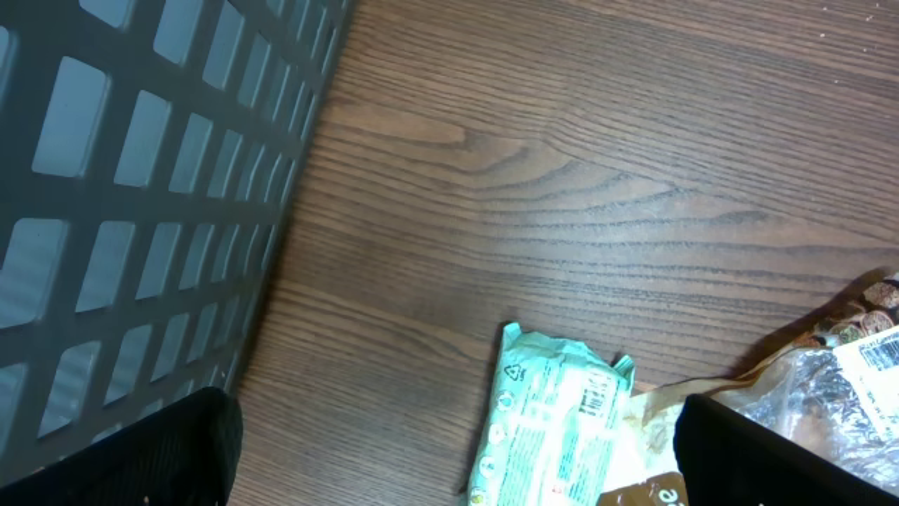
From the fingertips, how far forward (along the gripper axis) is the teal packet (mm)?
125 millimetres.
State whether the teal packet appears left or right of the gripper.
Right.
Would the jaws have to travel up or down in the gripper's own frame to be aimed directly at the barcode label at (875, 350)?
Down.
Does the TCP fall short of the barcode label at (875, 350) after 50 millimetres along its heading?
Yes.
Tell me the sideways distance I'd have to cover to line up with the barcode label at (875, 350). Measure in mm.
220 millimetres to the right.
